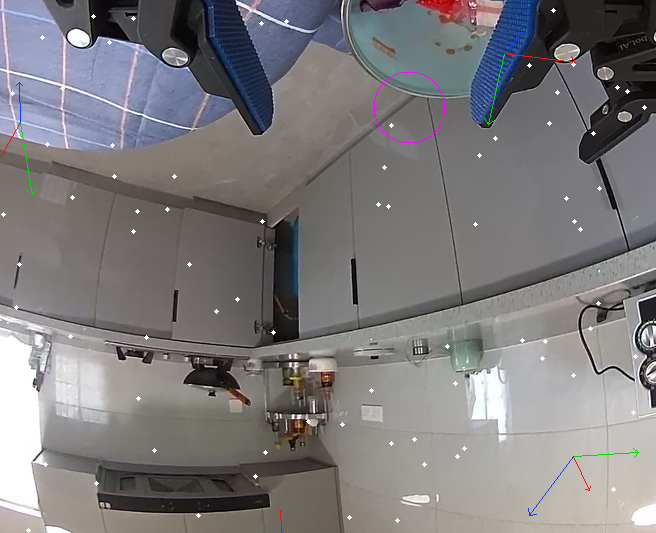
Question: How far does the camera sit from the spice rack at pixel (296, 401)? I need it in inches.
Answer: 91.8 inches.

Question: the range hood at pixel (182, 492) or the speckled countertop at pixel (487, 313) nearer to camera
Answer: The speckled countertop.

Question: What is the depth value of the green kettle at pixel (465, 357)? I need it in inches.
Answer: 50.4 inches.

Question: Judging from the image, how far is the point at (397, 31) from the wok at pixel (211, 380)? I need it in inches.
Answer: 71.4 inches.

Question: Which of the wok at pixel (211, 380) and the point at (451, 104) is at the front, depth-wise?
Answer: The point at (451, 104).

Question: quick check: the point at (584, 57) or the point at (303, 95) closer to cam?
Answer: The point at (584, 57).

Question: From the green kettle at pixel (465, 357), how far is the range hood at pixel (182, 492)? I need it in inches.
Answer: 61.2 inches.

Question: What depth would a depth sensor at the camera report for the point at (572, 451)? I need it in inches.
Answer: 36.6 inches.

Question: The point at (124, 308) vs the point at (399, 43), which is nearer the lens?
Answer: The point at (399, 43).

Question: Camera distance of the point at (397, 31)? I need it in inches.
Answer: 14.3 inches.

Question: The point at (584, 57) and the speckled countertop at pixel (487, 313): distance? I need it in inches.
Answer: 23.8 inches.

